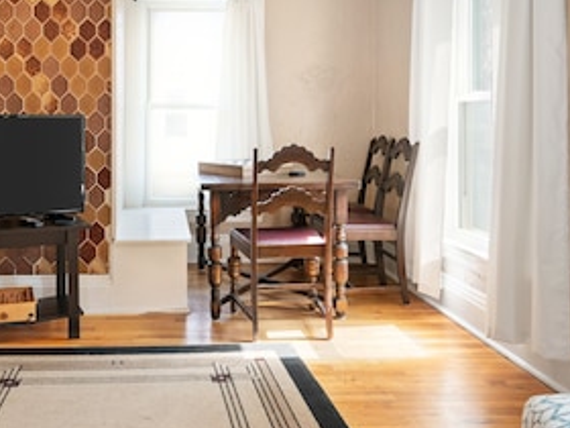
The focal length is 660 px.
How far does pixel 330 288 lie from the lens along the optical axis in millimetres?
3583

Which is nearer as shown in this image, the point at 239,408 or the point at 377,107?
the point at 239,408

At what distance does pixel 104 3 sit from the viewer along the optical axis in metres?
3.64

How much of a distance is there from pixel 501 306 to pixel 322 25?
2785 mm

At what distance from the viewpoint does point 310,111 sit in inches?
203

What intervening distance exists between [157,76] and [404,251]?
2.21 meters

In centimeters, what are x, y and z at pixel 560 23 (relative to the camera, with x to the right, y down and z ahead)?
(108, -77, 281)

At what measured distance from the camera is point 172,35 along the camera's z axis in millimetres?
4937

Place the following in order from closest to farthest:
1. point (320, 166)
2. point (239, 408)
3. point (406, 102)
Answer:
point (239, 408)
point (320, 166)
point (406, 102)

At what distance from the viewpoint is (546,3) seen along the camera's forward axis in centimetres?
282

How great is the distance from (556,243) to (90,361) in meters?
2.04

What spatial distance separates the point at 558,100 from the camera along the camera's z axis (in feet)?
9.33

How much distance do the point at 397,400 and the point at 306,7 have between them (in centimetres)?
324

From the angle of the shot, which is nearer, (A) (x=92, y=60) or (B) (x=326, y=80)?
(A) (x=92, y=60)

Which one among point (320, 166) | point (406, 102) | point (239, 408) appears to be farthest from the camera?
point (406, 102)

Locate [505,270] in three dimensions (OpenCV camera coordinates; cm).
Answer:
(92, 22, 310)

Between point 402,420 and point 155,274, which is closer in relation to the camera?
point 402,420

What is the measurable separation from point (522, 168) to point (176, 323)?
190 centimetres

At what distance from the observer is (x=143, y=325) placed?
142 inches

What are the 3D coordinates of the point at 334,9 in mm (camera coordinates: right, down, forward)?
(373, -1585, 5125)

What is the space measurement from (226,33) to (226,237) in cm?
154

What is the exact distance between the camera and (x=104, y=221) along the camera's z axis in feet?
12.4

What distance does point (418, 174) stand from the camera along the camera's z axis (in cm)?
406
